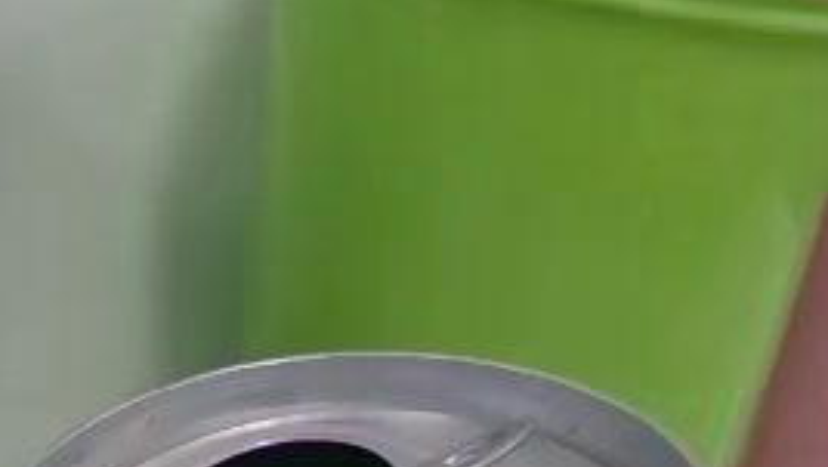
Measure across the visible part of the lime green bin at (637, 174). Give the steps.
Physical size ≈ 14.2 cm
Edge pixels: (273, 95), (810, 238)
Apparent size = √((810 - 273)² + (238 - 95)²) = 556 px
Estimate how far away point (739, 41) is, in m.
0.26
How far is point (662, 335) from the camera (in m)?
0.29
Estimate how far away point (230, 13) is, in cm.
36.1
